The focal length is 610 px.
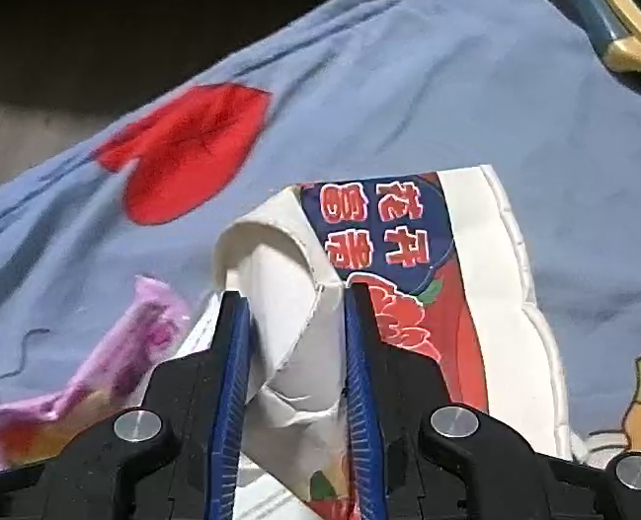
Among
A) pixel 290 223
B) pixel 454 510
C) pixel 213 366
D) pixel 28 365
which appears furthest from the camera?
pixel 28 365

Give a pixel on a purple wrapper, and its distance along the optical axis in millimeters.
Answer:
[103, 376], 223 millimeters

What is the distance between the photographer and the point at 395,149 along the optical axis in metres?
0.287

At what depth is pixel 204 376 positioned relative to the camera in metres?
0.090

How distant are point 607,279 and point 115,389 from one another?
21.1 centimetres

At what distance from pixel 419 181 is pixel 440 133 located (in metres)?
0.142

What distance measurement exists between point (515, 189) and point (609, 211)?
0.047 m

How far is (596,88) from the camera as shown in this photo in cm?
28.7

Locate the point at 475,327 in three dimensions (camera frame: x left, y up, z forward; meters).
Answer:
(-0.034, -0.016, 0.132)

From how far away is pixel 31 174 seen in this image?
290 mm

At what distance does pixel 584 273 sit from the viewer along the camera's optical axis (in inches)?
9.86

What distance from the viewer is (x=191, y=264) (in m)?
0.268

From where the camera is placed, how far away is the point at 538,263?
0.254 m

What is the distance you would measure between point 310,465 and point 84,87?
63.0cm

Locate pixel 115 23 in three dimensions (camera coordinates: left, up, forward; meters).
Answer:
(0.252, 0.284, 0.671)

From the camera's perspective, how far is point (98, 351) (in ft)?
0.733

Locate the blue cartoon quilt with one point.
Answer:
[395, 99]

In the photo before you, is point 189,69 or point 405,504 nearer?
point 405,504

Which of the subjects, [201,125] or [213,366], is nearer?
[213,366]
